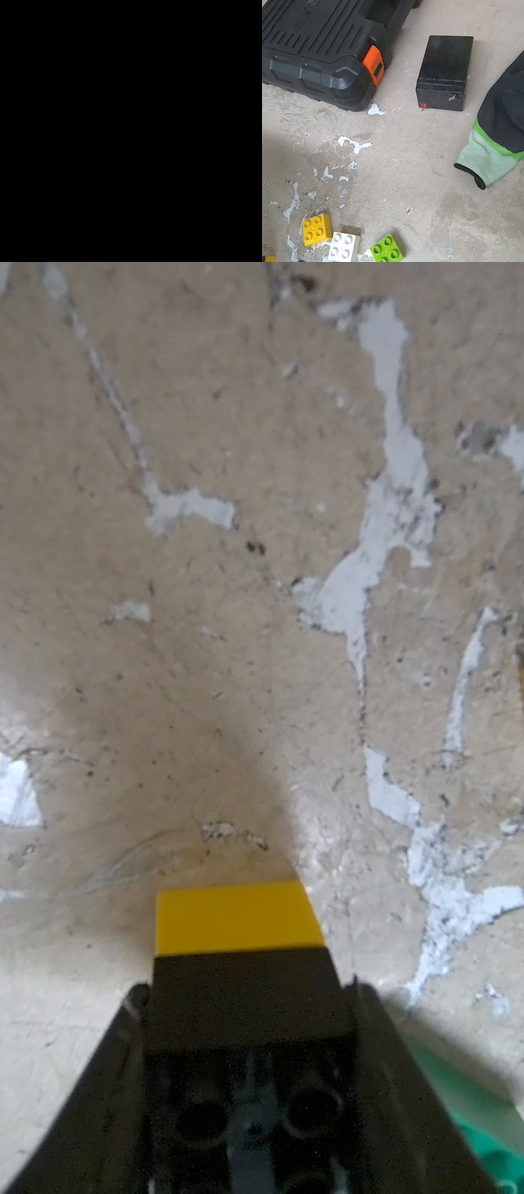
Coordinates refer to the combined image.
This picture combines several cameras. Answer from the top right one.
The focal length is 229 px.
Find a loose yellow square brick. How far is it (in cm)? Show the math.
Location: (316, 228)
Edge pixels: (303, 232), (331, 227)
Size in the image = sqrt((331 - 303)^2 + (232 - 227)^2) = 28 px
Real size: about 3.8 cm
Distance = focal length * real size / size in the image = 229 * 3.8 / 28 = 31.1 cm
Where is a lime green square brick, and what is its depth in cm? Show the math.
Location: (387, 252)
Edge pixels: (374, 260), (398, 247)
Size in the image = sqrt((398 - 374)^2 + (260 - 247)^2) = 27 px
Real size: about 3.3 cm
Distance = focal length * real size / size in the image = 229 * 3.3 / 27 = 28.0 cm
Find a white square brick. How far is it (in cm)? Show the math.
Location: (343, 247)
Edge pixels: (330, 245), (355, 249)
Size in the image = sqrt((355 - 330)^2 + (249 - 245)^2) = 25 px
Real size: about 3.5 cm
Distance = focal length * real size / size in the image = 229 * 3.5 / 25 = 32.1 cm
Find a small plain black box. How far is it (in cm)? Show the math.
Location: (445, 73)
Edge pixels: (438, 108), (448, 36)
Size in the image = sqrt((448 - 438)^2 + (108 - 36)^2) = 73 px
Real size: about 10.7 cm
Distance = focal length * real size / size in the image = 229 * 10.7 / 73 = 33.6 cm
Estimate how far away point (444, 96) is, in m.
0.33
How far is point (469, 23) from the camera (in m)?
0.42
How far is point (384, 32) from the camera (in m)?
0.36
